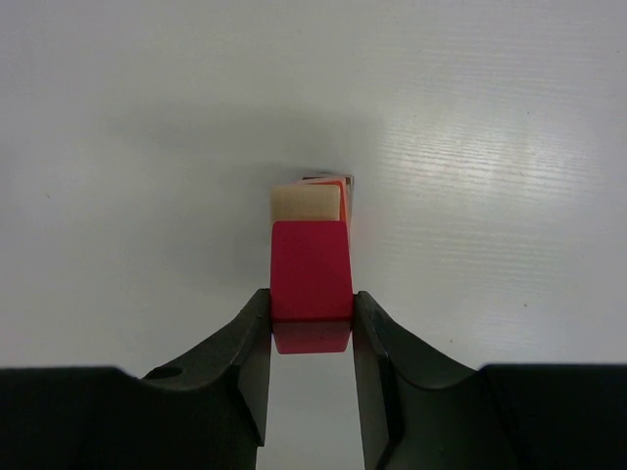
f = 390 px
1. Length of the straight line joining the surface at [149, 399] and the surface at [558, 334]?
35.3cm
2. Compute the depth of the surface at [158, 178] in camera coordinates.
32.5cm
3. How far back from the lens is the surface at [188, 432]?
5.4cm
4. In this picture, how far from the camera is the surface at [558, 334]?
31.5cm
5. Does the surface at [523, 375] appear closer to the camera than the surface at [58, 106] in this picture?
Yes
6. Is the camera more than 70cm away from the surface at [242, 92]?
No
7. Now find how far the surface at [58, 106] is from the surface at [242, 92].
16.1cm
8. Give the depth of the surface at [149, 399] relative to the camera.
4.3cm
